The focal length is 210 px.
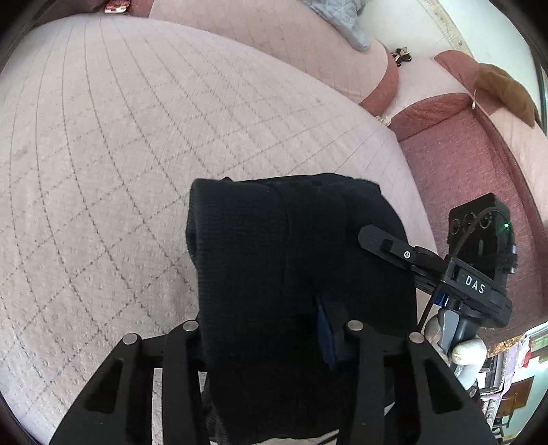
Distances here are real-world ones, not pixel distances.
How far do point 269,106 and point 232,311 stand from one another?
25.1cm

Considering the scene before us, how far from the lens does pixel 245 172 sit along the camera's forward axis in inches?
7.30

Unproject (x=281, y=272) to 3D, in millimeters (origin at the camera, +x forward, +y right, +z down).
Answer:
(106, 4, 22)

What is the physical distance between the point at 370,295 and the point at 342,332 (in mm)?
66

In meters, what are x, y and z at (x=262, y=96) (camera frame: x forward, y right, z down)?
(0.246, -0.014, -0.181)

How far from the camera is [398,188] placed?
1.222 ft

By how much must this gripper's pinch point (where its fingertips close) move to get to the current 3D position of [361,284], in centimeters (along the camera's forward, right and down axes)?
(0.1, 6.1, 0.2)

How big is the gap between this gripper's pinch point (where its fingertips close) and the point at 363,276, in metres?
0.063

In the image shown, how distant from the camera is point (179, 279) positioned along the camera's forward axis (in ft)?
0.404

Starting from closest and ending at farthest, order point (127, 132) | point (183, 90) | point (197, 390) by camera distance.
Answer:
point (197, 390)
point (127, 132)
point (183, 90)

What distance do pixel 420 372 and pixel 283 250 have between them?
0.283 feet

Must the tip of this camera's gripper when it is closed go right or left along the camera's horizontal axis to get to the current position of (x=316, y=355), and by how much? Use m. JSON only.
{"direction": "right", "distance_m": 0.024}

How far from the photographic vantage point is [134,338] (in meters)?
0.065

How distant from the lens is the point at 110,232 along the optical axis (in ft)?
0.350

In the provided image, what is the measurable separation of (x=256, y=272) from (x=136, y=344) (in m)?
0.065

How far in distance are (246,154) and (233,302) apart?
14.8cm

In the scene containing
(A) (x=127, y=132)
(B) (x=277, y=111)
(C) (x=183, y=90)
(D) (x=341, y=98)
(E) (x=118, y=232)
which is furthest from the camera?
(D) (x=341, y=98)

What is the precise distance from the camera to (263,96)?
0.809 ft

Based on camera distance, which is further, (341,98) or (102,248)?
(341,98)

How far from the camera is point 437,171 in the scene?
19.37 inches

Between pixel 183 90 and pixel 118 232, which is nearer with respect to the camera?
pixel 118 232

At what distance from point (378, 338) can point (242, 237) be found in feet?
0.248

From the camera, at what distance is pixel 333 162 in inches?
10.53

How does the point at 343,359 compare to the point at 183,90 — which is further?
the point at 183,90

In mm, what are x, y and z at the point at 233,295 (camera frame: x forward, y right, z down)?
(92, -18, 30)

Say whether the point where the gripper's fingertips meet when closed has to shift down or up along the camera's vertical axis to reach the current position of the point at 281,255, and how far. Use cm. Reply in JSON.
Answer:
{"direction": "up", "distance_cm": 2.2}

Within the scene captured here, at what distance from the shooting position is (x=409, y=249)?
4.94 inches
